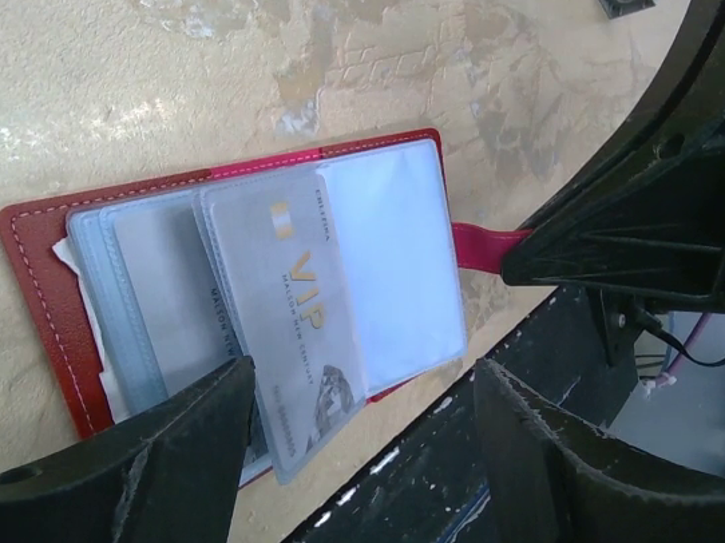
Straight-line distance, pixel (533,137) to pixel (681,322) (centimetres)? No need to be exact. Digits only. 25
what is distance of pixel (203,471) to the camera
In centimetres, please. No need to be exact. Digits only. 11
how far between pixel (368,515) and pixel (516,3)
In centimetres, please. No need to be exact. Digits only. 27
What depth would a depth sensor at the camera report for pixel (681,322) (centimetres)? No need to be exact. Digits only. 43
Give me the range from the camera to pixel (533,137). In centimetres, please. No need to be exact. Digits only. 30
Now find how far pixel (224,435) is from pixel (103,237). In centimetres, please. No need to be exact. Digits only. 6
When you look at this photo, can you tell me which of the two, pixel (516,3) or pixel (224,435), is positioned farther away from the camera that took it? pixel (516,3)
